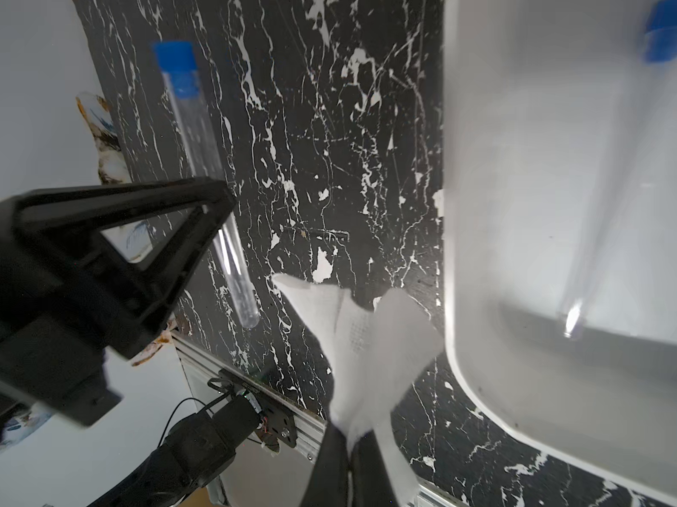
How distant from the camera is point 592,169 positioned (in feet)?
0.487

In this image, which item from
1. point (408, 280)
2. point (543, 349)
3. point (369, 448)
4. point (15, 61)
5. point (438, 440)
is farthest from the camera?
point (15, 61)

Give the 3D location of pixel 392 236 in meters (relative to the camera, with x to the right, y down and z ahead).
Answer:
(0.047, -0.014, 0.241)

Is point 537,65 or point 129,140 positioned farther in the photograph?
point 129,140

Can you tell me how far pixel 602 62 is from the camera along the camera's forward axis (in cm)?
13.6

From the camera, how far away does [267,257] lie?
360 millimetres

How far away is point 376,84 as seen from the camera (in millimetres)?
212

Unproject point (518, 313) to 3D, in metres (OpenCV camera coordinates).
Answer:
(0.128, 0.040, 0.196)

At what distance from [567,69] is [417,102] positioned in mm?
84

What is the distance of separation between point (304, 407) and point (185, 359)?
0.403 m

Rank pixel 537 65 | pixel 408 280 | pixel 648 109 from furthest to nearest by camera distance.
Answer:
pixel 408 280
pixel 537 65
pixel 648 109

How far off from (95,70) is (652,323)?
74.6cm

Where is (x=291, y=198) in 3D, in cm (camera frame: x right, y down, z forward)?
(-4.9, -5.4, 30.3)

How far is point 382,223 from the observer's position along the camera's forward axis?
24.4cm

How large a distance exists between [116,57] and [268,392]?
529 mm

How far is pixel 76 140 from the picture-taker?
20.77 inches

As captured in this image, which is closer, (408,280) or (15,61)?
(408,280)

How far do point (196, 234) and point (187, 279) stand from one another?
0.87 inches

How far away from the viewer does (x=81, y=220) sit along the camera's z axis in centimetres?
10.8

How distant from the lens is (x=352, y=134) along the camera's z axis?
9.29 inches

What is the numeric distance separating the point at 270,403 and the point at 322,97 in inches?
16.48

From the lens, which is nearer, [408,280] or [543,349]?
[543,349]

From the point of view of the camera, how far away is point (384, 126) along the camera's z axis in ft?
0.713
